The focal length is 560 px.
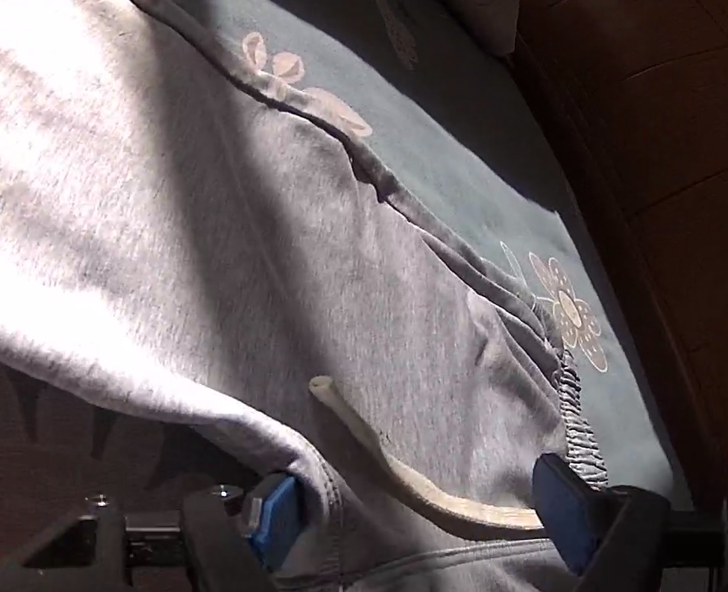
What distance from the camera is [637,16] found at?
92.2cm

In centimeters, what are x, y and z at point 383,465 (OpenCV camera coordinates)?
(0.7, 6.8, 21.6)

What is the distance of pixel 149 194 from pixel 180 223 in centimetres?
1.7

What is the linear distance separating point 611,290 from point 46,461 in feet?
2.65

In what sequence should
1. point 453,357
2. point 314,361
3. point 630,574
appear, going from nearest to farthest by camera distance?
point 630,574 → point 314,361 → point 453,357

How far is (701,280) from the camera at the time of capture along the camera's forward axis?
766mm

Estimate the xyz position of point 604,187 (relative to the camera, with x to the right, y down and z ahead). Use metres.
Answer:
(0.409, -0.193, 0.882)

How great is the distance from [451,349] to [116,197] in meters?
0.19

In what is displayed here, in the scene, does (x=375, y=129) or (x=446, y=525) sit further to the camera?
(x=375, y=129)

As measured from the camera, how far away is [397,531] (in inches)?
8.11

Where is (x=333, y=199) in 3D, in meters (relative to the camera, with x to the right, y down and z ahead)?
(-0.016, -0.050, 0.285)

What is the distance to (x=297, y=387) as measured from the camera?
207mm

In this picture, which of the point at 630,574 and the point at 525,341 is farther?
the point at 525,341

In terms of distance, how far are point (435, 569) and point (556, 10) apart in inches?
44.63

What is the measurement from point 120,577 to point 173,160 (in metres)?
0.18

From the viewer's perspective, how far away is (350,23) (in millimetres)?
449

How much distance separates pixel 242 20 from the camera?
1.014 ft

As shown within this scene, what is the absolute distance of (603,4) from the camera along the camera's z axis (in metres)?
0.96

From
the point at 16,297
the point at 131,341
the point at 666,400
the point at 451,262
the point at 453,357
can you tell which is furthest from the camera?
the point at 666,400

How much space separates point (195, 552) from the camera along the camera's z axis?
0.254 ft

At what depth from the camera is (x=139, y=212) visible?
19.1 centimetres

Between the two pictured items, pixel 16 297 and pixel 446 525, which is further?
pixel 446 525

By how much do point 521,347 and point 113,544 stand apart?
347 mm
